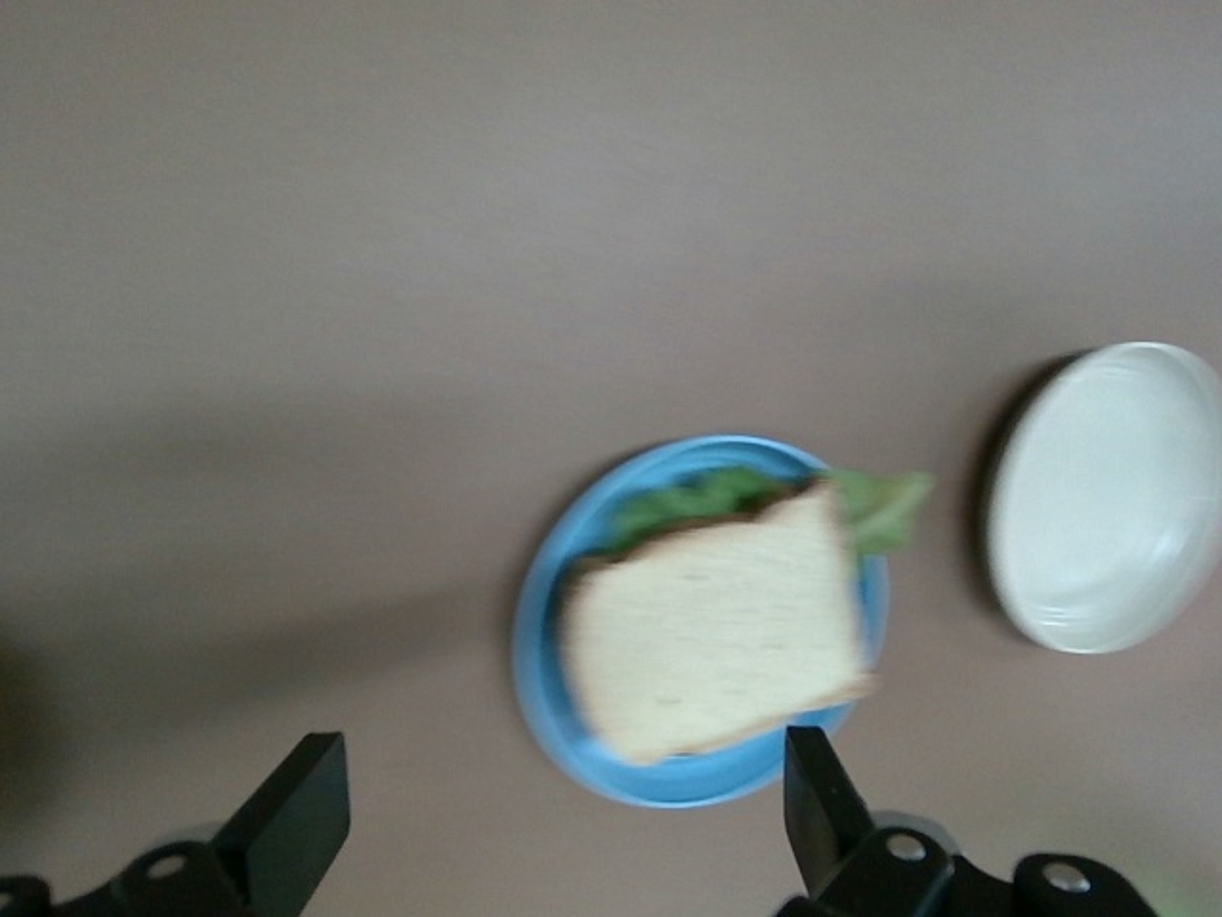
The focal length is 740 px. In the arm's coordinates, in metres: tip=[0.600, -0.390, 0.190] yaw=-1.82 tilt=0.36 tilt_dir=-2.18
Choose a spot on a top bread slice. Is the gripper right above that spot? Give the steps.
Top bread slice: at (718, 631)
Where the gripper would land: (454, 517)
Gap right in the image ≈ 0.115 m
Gap up in the image ≈ -0.057 m
Image right, in the arm's axes = (cos(yaw), sin(yaw)) = (cos(-1.82), sin(-1.82)) = (-0.247, -0.969)
Image up, in the arm's axes = (-sin(yaw), cos(yaw)) = (0.969, -0.247)
Move = gap right * image right + gap up * image up = 0.115 * (-0.247, -0.969) + (-0.057) * (0.969, -0.247) = (-0.084, -0.097) m
New position = tip + move = (0.600, -0.390) + (-0.084, -0.097) = (0.516, -0.487) m
Distance to move = sqrt((-0.084)^2 + (-0.097)^2) = 0.128 m
Lined up (within 0.02 m)? 0.128 >= 0.02, so no
